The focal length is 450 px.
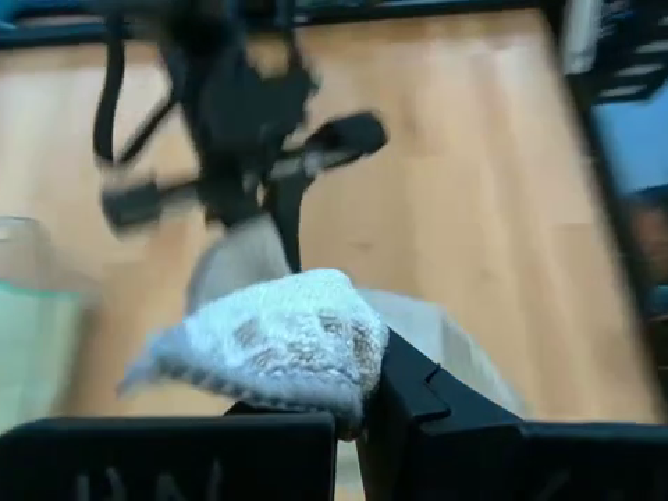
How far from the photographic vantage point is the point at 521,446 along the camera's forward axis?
1.52 inches

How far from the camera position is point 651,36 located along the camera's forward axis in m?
0.612

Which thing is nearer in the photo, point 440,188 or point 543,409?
point 543,409

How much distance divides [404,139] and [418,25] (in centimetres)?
17.5

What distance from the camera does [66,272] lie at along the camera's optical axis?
1.507 feet

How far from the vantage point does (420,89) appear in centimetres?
53.8

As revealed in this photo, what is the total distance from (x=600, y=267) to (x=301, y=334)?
0.456 m

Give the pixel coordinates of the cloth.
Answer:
[273, 341]

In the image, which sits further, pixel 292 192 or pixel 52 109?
pixel 52 109

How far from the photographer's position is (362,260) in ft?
1.503

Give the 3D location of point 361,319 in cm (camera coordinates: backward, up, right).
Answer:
(-8.9, -1.4, 0.5)

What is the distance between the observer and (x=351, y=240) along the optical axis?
1.532 feet

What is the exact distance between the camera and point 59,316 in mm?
401

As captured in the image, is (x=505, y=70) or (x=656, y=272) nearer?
(x=656, y=272)

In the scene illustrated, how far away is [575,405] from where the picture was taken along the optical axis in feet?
1.325

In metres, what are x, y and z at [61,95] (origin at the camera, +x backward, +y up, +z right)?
(-0.550, 0.198, -0.346)

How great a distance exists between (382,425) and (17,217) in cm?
55.4

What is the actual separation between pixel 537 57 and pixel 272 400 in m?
0.605
